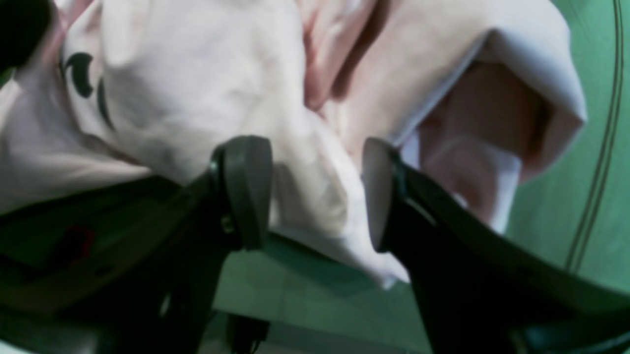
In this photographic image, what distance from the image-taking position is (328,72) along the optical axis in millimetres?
170

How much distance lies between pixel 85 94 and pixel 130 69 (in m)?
0.070

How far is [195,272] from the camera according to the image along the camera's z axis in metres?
0.075

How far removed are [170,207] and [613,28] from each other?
0.326 metres

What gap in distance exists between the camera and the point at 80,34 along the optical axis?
0.583 feet

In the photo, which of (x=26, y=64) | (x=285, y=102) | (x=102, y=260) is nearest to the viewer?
(x=102, y=260)

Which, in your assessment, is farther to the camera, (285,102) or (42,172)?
(42,172)

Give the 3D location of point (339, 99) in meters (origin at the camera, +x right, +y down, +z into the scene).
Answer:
(0.016, -0.051, 0.176)

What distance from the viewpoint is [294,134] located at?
0.131m

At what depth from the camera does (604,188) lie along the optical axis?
0.201 m

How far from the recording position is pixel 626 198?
20.1 cm

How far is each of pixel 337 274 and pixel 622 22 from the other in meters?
0.295

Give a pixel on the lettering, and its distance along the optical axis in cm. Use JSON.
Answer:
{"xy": [80, 73], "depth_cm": 17.6}

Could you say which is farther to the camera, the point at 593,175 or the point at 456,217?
the point at 593,175

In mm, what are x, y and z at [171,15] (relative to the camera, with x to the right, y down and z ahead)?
(-74, -83, 138)

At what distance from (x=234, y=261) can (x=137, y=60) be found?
0.443 feet

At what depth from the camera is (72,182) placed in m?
0.173

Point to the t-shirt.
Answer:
(304, 196)

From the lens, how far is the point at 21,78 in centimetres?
16.7
